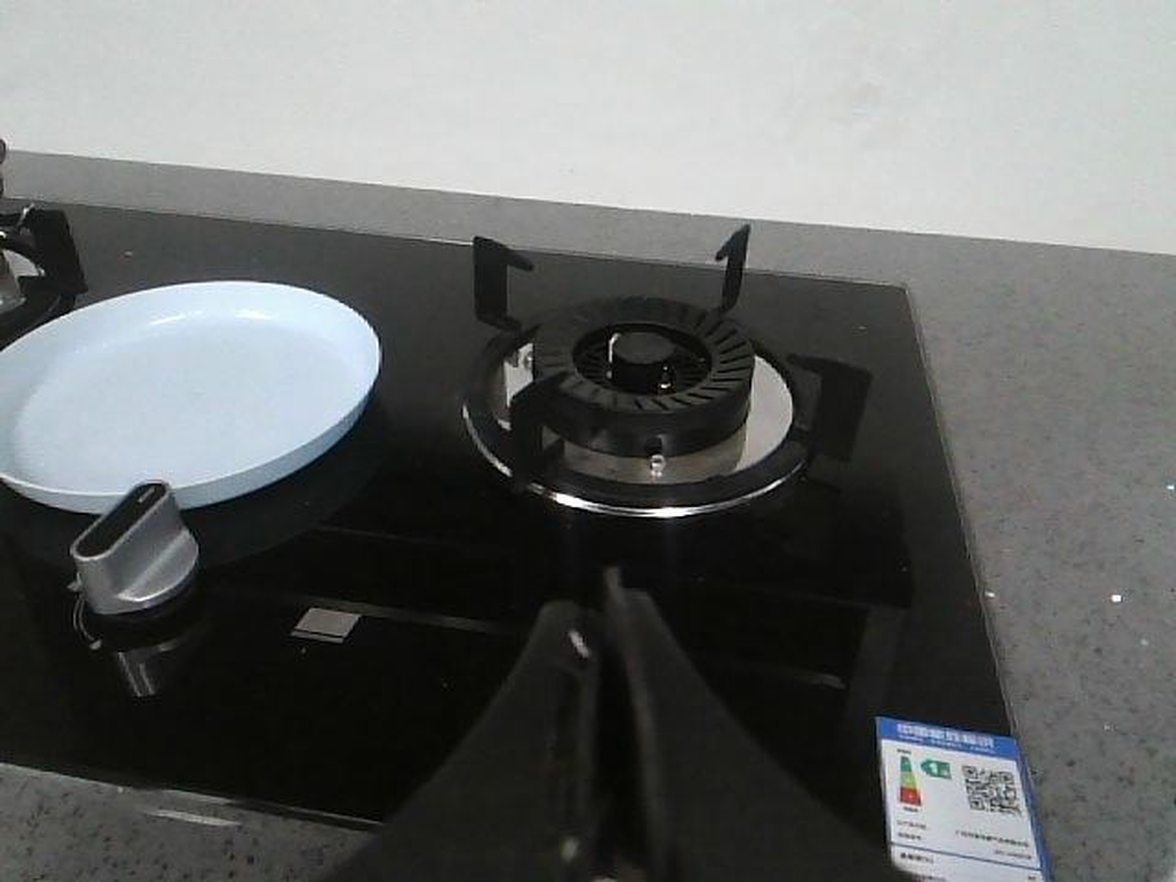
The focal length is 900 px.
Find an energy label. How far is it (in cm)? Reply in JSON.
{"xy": [954, 792], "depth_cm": 28.9}
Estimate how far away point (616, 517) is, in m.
0.393
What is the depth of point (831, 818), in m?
0.064
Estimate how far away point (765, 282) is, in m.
0.588
